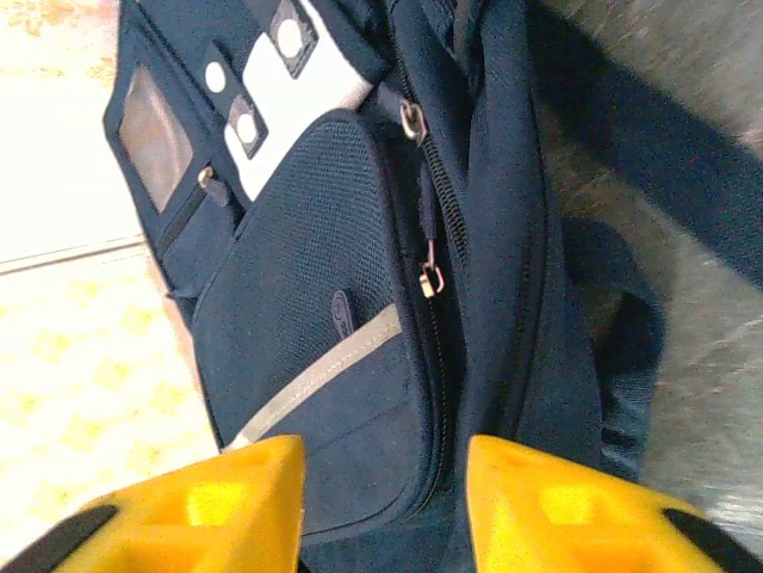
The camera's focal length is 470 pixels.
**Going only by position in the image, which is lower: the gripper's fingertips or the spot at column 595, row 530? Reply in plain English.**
The spot at column 595, row 530 is lower in the image.

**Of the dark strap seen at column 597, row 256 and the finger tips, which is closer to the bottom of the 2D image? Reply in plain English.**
The finger tips are closer to the bottom edge than the dark strap seen at column 597, row 256.

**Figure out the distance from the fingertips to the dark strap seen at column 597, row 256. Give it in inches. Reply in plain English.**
Straight-line range from the fingertips to the dark strap seen at column 597, row 256: 3.9 inches.

